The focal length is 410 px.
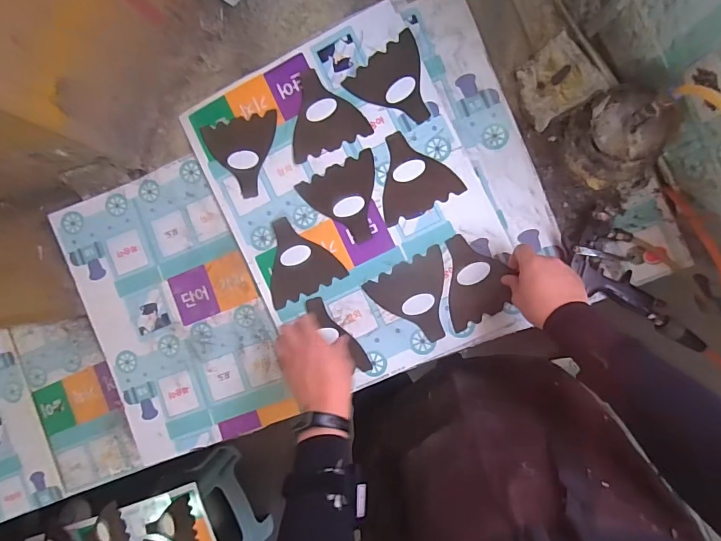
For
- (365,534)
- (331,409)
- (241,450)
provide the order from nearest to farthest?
(331,409) < (365,534) < (241,450)

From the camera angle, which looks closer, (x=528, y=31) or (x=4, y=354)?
(x=528, y=31)

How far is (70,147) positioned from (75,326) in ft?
1.01

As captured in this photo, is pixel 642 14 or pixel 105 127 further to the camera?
pixel 105 127

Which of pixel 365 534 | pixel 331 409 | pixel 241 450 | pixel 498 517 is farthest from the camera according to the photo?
pixel 241 450

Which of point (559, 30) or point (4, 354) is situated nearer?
point (559, 30)

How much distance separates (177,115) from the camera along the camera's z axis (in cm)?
65.8

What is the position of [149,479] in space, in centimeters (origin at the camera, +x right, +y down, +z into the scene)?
(-67.3, 66.5, 131.1)

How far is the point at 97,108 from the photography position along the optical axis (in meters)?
0.58

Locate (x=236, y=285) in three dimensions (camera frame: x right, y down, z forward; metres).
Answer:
(-0.200, 0.025, 0.665)

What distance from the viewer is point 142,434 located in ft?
2.26

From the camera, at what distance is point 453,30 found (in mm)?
613

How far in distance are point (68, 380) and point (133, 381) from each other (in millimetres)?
124

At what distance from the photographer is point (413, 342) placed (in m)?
0.62

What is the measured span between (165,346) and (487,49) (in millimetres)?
691

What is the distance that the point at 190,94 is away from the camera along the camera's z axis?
661 millimetres

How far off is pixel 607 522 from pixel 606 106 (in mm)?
430

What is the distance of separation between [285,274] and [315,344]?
0.15m

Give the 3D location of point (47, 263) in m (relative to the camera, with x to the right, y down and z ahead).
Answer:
(-0.536, -0.011, 0.706)

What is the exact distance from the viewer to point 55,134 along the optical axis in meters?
0.56

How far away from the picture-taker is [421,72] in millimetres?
616

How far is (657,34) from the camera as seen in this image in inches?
19.24

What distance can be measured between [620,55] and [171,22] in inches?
24.76
